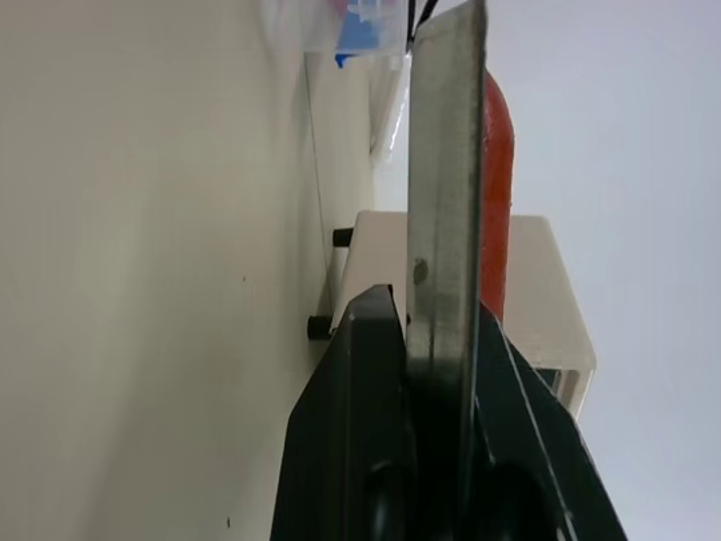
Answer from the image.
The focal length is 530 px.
### I want to know how far the surface at (286, 148) is from the camera. A rough figure will do.
~8 in

### How distant is the surface at (301, 154) from the surface at (418, 189)? A rough figure will do.
~7 in

### i need the depth for the surface at (382, 339)
A rough figure will do.
~3 in

### Along the viewing direction, how far away is the surface at (301, 154)? A rough figure will do.
~9 in

